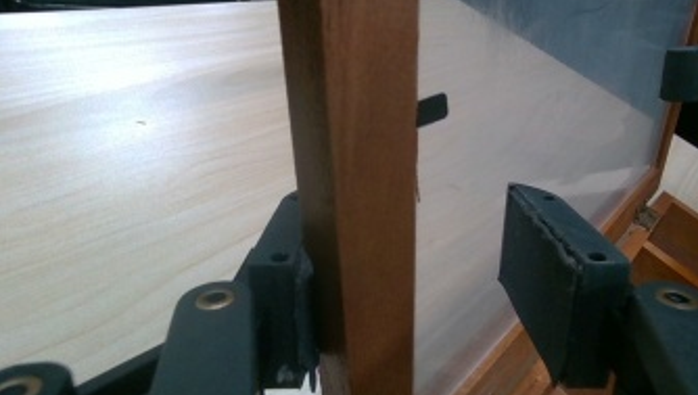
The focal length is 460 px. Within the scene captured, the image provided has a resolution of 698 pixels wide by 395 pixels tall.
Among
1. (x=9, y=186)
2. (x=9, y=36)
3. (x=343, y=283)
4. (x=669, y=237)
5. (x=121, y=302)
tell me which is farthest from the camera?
(x=9, y=36)

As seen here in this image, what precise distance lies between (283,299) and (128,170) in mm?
196

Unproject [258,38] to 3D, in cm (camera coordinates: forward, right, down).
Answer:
(37.0, -7.3, -12.9)

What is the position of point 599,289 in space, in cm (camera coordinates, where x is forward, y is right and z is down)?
(6.6, 3.7, 1.4)

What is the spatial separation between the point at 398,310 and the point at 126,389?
1.54 inches

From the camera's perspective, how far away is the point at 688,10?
22.8 cm

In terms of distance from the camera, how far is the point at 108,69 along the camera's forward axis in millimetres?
288

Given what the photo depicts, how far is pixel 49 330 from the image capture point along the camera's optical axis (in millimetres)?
171

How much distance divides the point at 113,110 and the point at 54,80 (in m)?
0.040

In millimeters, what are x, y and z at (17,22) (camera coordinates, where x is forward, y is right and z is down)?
(300, -212, -113)

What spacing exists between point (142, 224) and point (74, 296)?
43mm

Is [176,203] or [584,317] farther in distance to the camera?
[176,203]

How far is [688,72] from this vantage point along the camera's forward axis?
193mm

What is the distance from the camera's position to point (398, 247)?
0.212 feet

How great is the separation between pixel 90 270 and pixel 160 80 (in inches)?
5.81

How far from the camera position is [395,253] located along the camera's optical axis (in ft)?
0.213

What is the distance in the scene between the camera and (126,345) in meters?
0.174

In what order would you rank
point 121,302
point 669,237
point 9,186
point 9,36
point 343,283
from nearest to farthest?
point 343,283 → point 121,302 → point 9,186 → point 669,237 → point 9,36

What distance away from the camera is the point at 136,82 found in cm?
28.7

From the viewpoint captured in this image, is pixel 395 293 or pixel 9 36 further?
pixel 9 36

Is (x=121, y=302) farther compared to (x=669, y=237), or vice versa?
(x=669, y=237)

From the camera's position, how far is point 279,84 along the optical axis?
0.329 meters

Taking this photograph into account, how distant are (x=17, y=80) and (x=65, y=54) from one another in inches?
1.46
